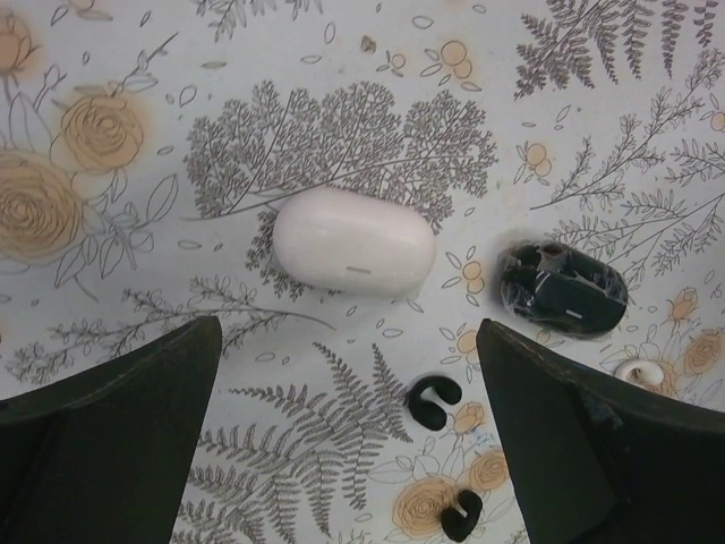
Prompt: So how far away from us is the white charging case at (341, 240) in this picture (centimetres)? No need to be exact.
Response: 17

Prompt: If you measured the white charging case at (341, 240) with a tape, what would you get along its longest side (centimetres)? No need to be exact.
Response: 7

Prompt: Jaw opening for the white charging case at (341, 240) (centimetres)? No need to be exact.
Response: 4

